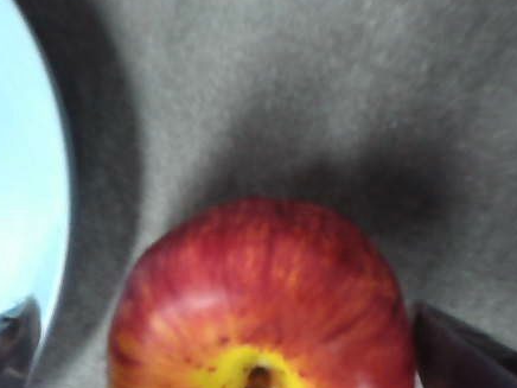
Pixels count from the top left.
I want to know how far the apple @ <259, 343> is from the camera. Answer in meters. Format: JSON -> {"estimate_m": 0.103}
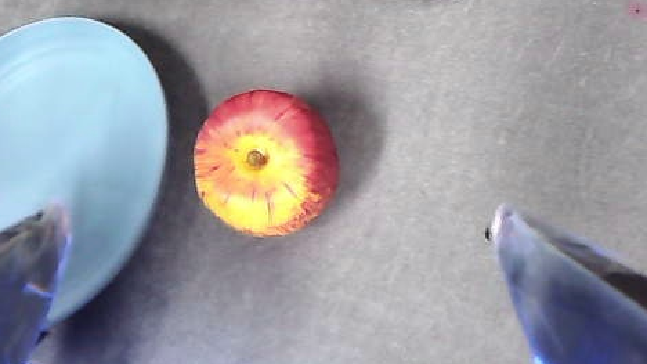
I want to know how far the apple @ <267, 165> is from the camera. Answer in meters. Format: JSON -> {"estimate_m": 0.288}
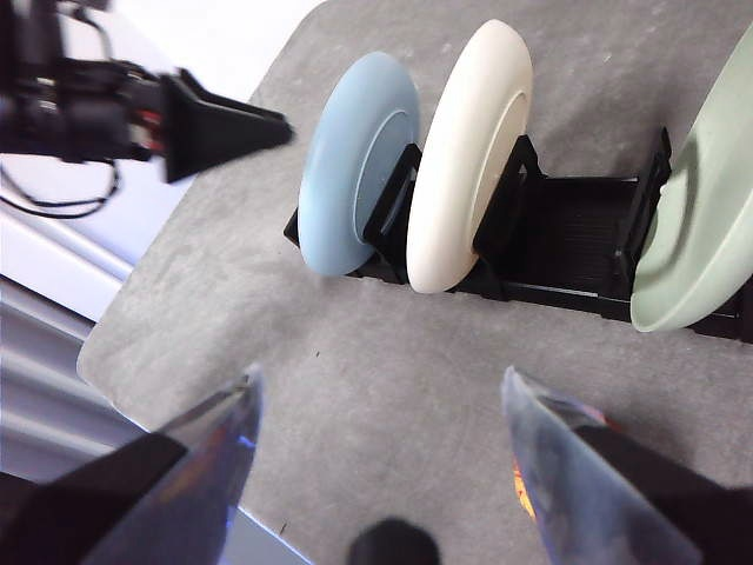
I want to know how far the blue plate @ <367, 126> is from the camera. Answer in meters. Format: JSON -> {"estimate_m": 0.399}
